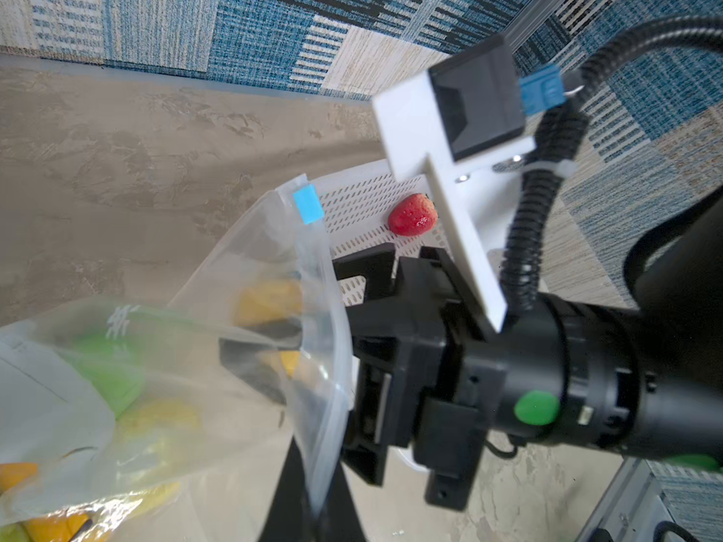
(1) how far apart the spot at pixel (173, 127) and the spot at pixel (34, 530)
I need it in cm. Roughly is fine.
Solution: That's roughly 38 centimeters.
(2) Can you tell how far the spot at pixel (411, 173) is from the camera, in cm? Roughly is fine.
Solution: Maybe 12 centimeters.
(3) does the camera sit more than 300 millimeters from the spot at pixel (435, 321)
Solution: no
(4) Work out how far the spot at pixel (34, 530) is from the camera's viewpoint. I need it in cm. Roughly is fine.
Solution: 18 centimeters or so.
